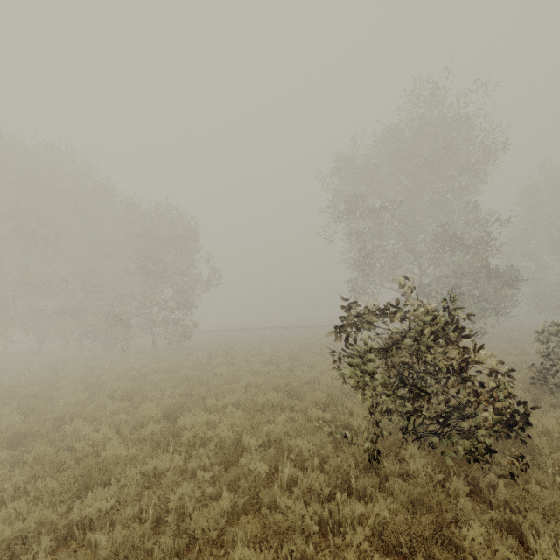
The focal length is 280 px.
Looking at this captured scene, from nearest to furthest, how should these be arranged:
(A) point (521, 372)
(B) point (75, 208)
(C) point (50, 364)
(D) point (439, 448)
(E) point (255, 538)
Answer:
(E) point (255, 538), (D) point (439, 448), (A) point (521, 372), (C) point (50, 364), (B) point (75, 208)

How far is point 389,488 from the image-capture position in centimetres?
508

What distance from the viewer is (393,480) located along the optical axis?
5.15 m

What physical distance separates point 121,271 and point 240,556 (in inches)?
951

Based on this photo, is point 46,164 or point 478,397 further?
point 46,164

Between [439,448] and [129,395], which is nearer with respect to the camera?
[439,448]

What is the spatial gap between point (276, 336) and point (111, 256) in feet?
53.3

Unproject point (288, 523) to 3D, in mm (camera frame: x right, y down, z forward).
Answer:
(112, 3269, 3756)

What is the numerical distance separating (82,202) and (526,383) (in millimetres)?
27862

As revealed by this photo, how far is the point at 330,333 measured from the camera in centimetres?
564

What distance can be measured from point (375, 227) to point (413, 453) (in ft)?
46.7

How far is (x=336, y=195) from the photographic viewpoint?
21.6 meters

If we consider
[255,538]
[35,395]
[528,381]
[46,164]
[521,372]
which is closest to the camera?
[255,538]

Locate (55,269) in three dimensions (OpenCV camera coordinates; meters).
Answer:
(-15.79, -0.71, 19.70)

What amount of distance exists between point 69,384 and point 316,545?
1269cm

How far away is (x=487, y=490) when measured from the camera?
483 centimetres

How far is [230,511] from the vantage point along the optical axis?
4.36 meters

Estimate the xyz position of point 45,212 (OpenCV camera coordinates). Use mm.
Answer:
(-16249, -4708, 19438)

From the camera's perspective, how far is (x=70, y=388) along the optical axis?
11.3m

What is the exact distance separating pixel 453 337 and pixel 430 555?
11.3ft

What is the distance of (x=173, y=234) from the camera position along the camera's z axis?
74.0 feet

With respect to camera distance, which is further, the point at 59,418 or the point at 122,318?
the point at 122,318

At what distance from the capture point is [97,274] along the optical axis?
23.5m
